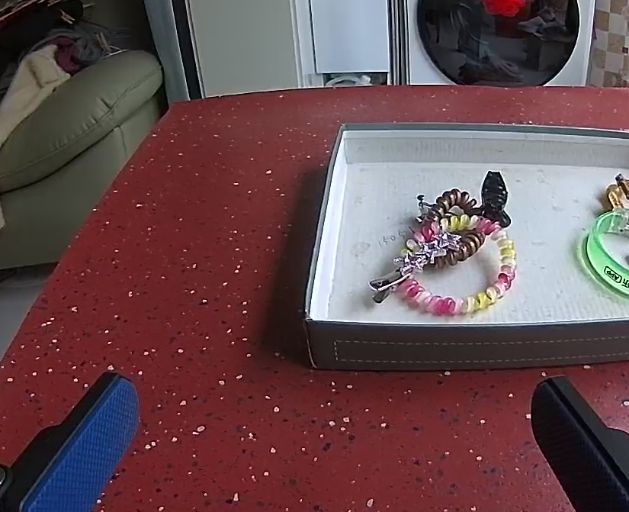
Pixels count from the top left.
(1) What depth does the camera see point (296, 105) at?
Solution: 50.3 centimeters.
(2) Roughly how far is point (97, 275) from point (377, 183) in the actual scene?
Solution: 21.8 centimeters.
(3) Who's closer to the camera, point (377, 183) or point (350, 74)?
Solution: Point (377, 183).
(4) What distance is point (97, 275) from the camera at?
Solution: 30.8 centimeters.
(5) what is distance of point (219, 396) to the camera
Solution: 22.3 centimeters.
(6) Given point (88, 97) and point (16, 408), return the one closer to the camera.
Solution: Point (16, 408).
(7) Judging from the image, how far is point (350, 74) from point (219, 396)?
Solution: 133.4 centimeters.
